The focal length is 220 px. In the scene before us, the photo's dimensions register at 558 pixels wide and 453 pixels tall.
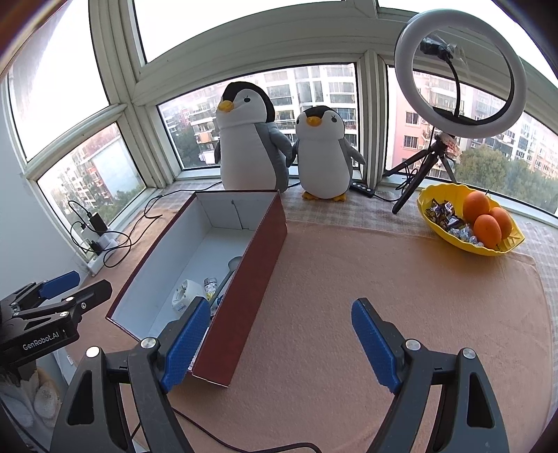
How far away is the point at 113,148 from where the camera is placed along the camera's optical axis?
52.7cm

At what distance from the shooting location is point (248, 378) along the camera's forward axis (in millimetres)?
251

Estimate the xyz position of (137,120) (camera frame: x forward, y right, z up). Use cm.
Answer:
(53.2, -48.9, 42.1)

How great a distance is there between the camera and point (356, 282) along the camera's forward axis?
0.33 meters

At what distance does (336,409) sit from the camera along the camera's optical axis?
0.20 meters

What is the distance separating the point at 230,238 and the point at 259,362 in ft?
0.88

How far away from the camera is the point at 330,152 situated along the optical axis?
40.9cm

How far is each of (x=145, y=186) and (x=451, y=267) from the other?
96.8cm

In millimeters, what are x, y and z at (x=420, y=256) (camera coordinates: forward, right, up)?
(336, 258, -27)

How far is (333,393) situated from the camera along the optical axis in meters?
0.22

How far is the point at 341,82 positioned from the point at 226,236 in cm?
44.6

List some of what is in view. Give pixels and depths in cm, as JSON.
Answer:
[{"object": "bowl", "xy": [432, 194], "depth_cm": 39.1}, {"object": "fuzzy peach cloth", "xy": [383, 296], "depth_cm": 30.1}]

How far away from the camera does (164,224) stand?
545 millimetres

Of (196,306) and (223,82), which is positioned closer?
(196,306)

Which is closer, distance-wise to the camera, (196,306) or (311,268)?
(196,306)

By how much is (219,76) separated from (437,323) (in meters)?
0.69

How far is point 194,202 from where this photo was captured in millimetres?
419
